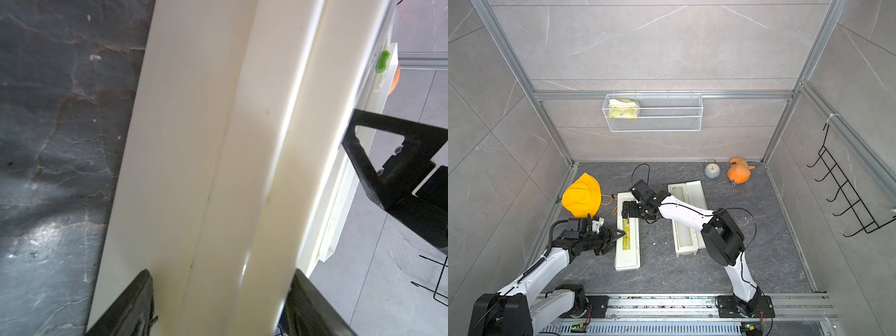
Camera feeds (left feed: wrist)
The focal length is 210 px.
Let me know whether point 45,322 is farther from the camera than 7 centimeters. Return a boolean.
true
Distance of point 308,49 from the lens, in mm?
62 millimeters
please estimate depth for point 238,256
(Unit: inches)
3.0 inches
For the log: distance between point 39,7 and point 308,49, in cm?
9.6 centimeters
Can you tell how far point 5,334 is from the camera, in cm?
9.4 centimeters
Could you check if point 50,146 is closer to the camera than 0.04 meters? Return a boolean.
false
